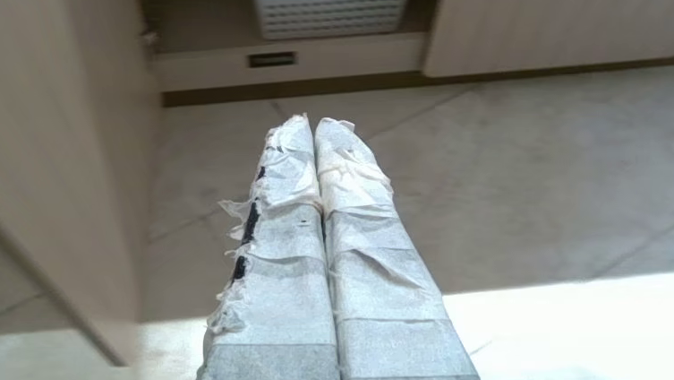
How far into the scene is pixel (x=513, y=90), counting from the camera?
~98.2cm
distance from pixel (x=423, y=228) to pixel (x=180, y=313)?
~35.4cm
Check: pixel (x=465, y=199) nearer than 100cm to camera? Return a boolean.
true
